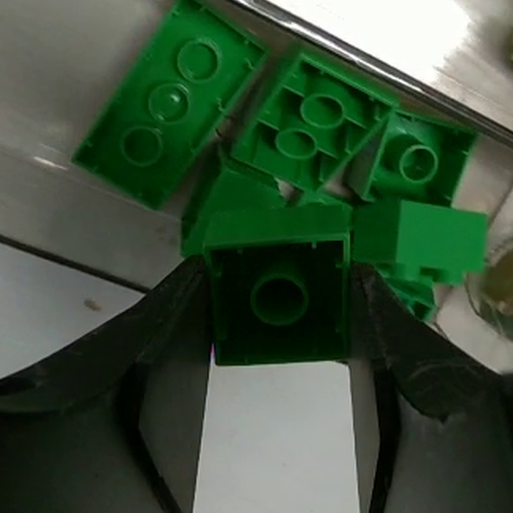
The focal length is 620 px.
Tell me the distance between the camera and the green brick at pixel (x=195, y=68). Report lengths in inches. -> approx. 7.6 inches
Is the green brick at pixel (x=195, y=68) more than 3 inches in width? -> no
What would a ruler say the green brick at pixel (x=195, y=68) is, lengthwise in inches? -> approx. 2.5 inches
